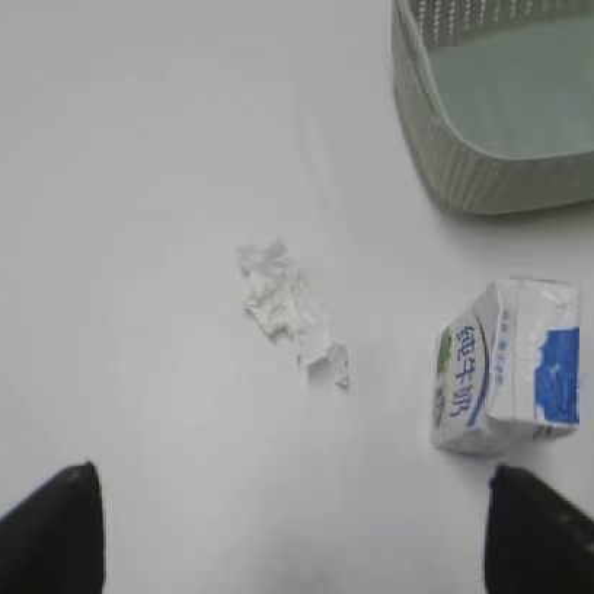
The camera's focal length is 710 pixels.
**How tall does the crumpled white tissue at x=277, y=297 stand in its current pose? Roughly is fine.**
roughly 4 cm

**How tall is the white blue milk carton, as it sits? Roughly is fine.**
roughly 11 cm

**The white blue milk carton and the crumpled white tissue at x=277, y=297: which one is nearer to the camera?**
the white blue milk carton

